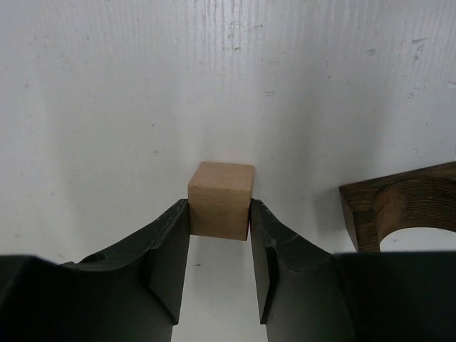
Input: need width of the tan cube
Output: about 1.2 inches
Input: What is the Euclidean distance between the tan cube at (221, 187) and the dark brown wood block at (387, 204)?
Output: about 3.3 inches
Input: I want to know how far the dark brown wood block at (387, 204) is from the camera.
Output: about 5.5 inches
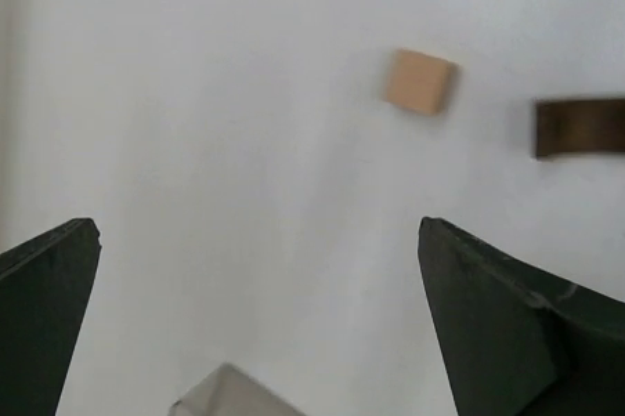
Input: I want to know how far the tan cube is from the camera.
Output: about 11.7 inches
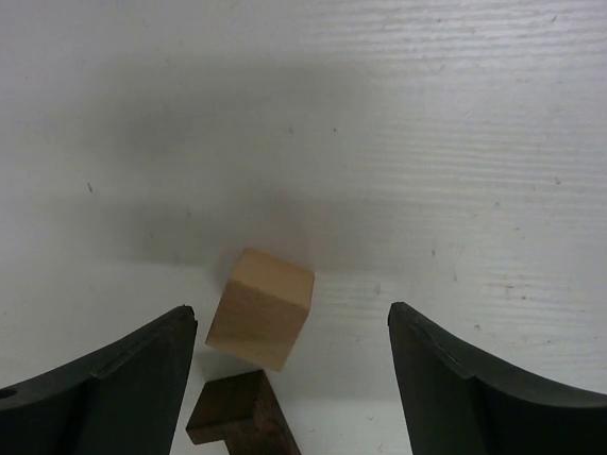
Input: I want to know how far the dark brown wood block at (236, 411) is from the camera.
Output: about 6.6 inches
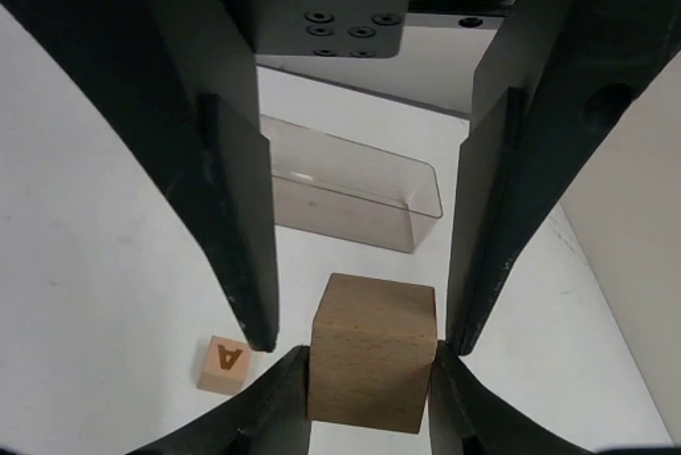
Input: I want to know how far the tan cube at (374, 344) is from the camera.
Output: about 5.0 inches
